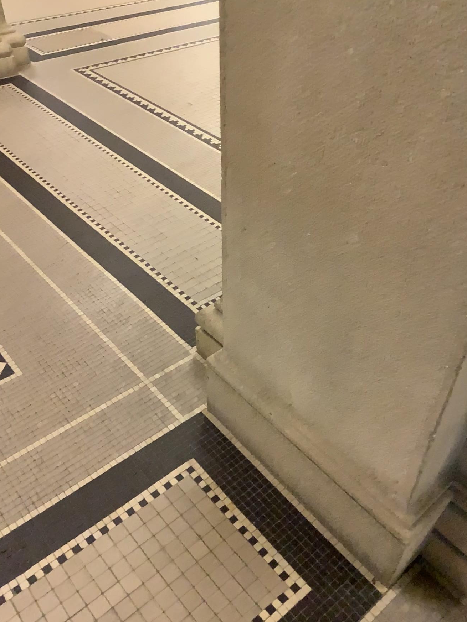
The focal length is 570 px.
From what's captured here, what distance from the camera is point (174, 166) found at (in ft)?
9.93

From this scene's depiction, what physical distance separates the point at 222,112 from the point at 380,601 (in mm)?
1164

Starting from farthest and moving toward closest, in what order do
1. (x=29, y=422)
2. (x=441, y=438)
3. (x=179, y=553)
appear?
(x=29, y=422) > (x=179, y=553) > (x=441, y=438)

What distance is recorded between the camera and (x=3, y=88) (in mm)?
3918

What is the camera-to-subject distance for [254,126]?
42.6 inches

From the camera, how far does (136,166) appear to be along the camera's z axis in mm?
3039

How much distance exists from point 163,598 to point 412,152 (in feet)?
3.72

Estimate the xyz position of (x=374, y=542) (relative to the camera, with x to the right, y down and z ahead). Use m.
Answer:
(0.33, 0.55, 1.34)

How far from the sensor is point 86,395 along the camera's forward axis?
1817 millimetres

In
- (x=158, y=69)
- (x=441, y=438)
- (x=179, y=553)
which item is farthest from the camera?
(x=158, y=69)

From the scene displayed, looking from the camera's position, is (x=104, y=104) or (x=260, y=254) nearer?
(x=260, y=254)

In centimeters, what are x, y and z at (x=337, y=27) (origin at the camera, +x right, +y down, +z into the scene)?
(15, -42, 84)

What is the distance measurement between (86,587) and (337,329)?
2.84 ft

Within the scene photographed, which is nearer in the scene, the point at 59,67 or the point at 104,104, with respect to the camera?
the point at 104,104

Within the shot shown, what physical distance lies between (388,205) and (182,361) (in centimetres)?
116

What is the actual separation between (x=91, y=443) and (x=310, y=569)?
0.71 metres

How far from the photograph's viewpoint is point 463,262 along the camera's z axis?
85 cm

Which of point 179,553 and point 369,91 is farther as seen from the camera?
point 179,553

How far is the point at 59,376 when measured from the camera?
1.88m

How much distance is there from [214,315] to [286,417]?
1.67 ft

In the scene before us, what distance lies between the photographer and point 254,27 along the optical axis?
973 millimetres

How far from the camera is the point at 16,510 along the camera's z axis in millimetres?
1510

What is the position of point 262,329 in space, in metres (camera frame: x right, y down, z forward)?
(0.07, 0.04, 1.38)
